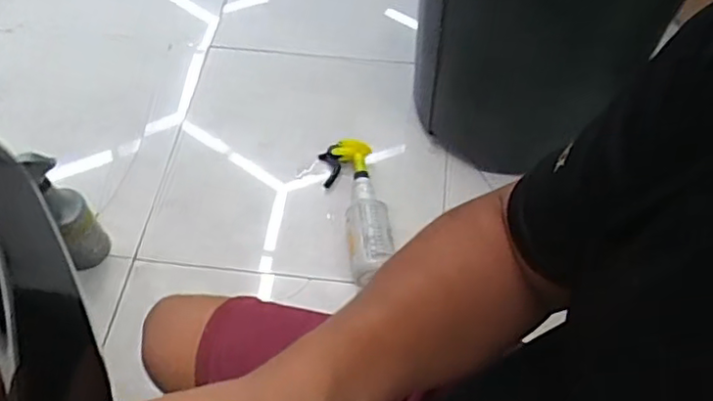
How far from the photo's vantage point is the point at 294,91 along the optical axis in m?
1.47

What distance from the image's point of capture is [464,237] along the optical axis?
416 millimetres

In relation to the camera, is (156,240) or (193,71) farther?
(193,71)

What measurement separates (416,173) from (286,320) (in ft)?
2.35

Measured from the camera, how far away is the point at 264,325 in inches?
24.95

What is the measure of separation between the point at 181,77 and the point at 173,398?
1460 millimetres

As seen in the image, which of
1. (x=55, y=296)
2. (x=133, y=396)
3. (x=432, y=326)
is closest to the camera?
(x=432, y=326)

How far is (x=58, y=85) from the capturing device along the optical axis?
60.48 inches

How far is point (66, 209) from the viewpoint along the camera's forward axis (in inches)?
44.66

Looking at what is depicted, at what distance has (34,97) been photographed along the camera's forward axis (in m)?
1.51

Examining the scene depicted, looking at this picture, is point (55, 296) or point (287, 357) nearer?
point (287, 357)

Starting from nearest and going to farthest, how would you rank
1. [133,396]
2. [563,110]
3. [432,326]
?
1. [432,326]
2. [133,396]
3. [563,110]

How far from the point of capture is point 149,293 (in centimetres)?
124.3

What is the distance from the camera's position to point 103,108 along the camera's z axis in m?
1.61

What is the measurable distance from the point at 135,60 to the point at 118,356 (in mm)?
744

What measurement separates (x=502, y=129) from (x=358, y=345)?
3.431ft

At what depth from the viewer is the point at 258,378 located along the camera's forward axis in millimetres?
306

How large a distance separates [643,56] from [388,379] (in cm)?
109.1

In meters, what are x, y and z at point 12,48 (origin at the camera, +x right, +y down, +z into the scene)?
(-0.832, -0.368, 1.551)

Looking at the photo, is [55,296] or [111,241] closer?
[55,296]

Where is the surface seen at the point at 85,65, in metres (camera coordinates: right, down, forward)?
(-0.655, -0.328, 1.552)

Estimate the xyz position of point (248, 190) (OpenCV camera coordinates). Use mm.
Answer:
(-229, -22, 1356)

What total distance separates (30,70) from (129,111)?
0.780ft
